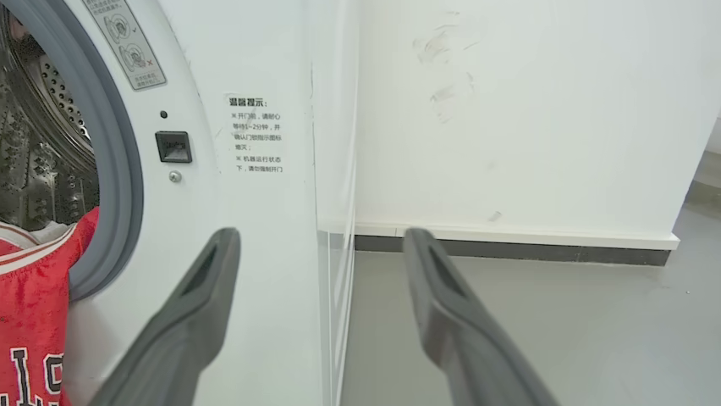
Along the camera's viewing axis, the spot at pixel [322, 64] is 25.4 centimetres out.
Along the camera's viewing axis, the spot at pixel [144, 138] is 26.9 centimetres out.
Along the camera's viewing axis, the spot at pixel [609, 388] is 68.4 centimetres out.
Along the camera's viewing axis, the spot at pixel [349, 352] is 71.7 centimetres out.
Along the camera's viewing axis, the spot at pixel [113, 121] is 26.2 centimetres out.
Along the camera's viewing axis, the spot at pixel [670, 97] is 80.2 centimetres out.
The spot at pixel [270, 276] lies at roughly 29.3 centimetres from the camera.
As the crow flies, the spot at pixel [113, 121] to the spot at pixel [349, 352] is 57.1 centimetres.
